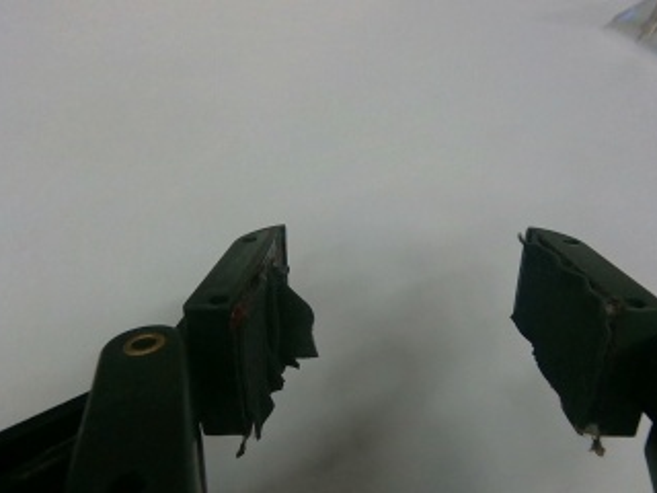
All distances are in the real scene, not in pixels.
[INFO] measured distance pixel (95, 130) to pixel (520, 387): 17.8 cm.
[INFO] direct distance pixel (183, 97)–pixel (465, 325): 14.5 cm.
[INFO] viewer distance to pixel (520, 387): 12.2 cm.
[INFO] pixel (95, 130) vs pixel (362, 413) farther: Pixel (95, 130).
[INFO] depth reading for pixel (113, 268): 14.5 cm.
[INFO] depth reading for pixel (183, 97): 19.0 cm.
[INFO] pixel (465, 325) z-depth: 13.2 cm.
